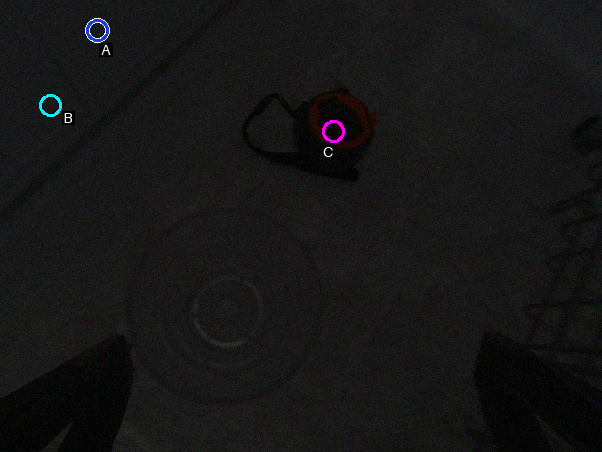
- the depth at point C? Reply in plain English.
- From the look of it, point C is 252 millimetres from the camera.
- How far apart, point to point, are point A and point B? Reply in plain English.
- The segment joining point A and point B has a length of 66 millimetres.
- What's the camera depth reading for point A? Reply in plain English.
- The distance between the lens and point A is 267 millimetres.
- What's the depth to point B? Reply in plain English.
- The depth at point B is 272 millimetres.
